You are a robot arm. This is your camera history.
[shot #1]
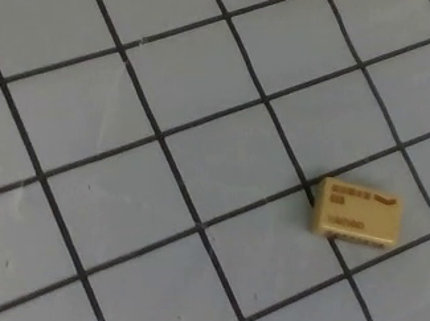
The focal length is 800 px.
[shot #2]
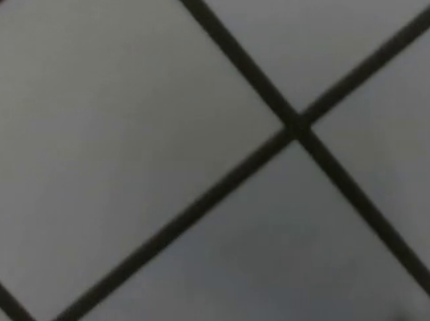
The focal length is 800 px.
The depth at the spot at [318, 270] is 12.8 cm.
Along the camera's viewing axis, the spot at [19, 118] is 12.4 cm out.
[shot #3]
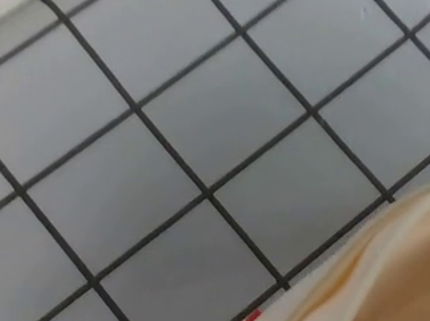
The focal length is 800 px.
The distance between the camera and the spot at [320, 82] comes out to 31.2 cm.
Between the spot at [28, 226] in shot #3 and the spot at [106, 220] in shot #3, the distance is 2.7 cm.
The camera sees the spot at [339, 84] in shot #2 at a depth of 12.3 cm.
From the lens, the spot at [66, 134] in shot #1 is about 32.2 cm away.
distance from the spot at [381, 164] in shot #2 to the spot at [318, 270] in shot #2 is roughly 2.0 cm
